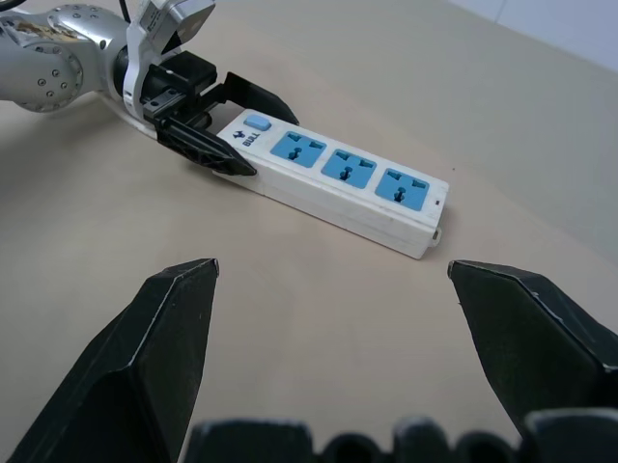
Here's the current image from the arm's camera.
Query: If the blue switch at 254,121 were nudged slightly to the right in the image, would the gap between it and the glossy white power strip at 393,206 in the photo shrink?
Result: Yes
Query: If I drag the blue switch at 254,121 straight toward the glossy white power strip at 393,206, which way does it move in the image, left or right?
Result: Right
